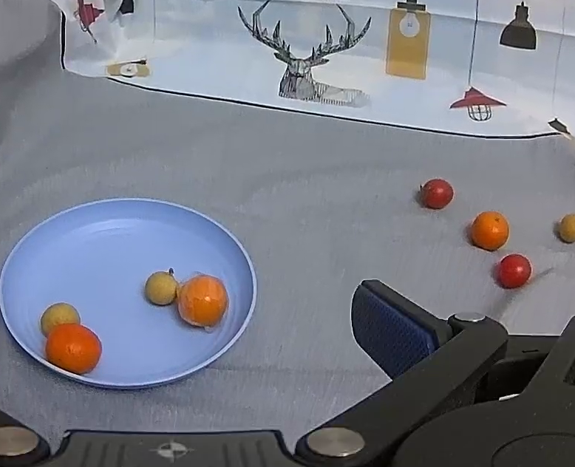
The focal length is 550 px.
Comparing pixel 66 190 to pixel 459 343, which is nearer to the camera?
pixel 459 343

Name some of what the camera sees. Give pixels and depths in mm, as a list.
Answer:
- blue plate (106,233): 457 mm

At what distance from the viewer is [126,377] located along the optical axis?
14.01 inches

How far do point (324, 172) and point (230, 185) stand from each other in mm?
101

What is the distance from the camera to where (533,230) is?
53.5 centimetres

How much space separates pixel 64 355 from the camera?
339 millimetres

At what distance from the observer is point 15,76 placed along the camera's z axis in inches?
20.95

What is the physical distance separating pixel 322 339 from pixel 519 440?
1.159 ft

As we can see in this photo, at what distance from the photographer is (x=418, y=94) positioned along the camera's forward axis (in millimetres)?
715

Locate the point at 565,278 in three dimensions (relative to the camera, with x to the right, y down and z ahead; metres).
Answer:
(0.263, 0.049, 0.474)

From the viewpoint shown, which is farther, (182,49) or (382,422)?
(182,49)

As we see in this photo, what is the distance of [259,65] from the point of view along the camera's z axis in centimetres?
74.3

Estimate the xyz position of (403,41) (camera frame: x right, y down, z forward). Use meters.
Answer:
(0.170, -0.261, 0.735)

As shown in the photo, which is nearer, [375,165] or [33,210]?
[33,210]

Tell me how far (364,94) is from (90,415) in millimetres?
536

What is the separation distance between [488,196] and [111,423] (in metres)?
0.43

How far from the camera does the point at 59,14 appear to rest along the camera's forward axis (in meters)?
0.60

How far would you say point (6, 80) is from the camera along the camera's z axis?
0.52 meters
